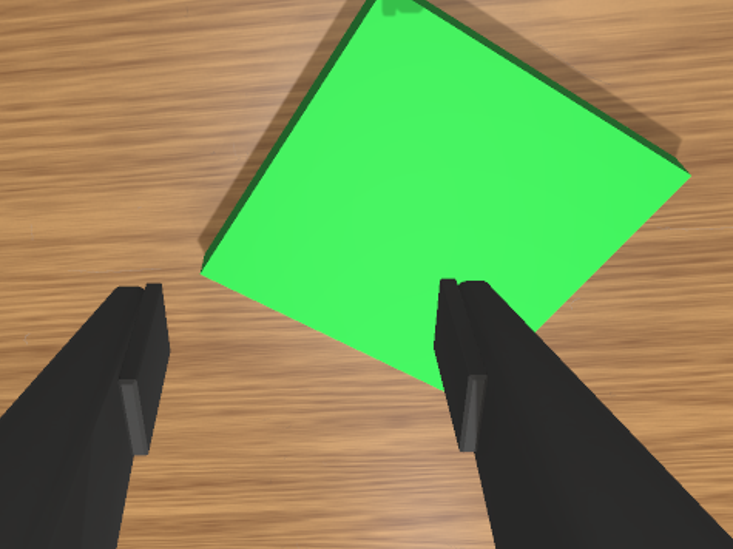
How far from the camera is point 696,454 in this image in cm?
24.8

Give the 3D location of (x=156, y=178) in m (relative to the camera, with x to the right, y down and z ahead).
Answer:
(-0.052, -0.024, 0.183)

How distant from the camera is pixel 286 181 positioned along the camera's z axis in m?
0.175

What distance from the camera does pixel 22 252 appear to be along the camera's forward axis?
0.193 m

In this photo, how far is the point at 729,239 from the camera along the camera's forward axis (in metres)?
0.203

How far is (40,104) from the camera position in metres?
0.170

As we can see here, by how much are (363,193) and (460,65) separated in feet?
0.119

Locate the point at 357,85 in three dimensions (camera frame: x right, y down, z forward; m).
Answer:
(-0.002, -0.041, 0.163)

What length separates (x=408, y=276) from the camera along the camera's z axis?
0.193 meters

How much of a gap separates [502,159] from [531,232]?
0.021m

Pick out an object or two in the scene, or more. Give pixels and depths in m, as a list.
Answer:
- tile (432, 187): 0.179 m

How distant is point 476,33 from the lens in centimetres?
16.6

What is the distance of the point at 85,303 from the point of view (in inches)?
8.01
